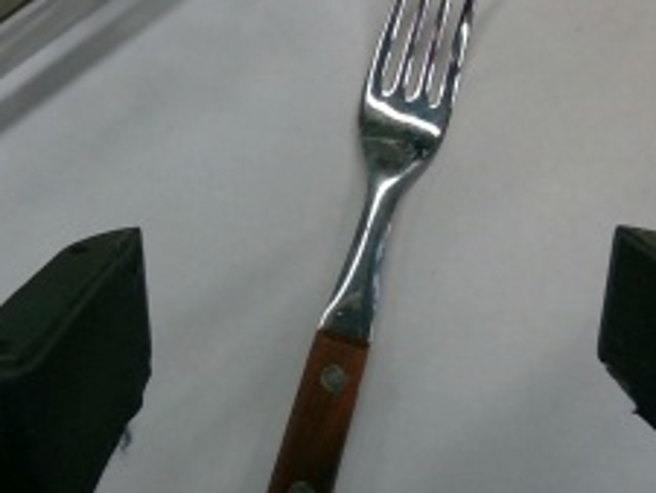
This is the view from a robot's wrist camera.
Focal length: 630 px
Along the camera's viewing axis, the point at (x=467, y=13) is 17.4 cm out.
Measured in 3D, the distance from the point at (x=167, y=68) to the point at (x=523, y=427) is 12.9 cm.
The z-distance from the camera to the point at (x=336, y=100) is 16.8 cm.
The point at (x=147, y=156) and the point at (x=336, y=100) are 5.2 cm apart.
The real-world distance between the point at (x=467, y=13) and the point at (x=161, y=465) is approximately 14.2 cm.
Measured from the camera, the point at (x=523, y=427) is 15.5 cm away.
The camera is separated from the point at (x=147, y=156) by 16.3 cm.
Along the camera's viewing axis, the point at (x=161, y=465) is 15.0 cm out.
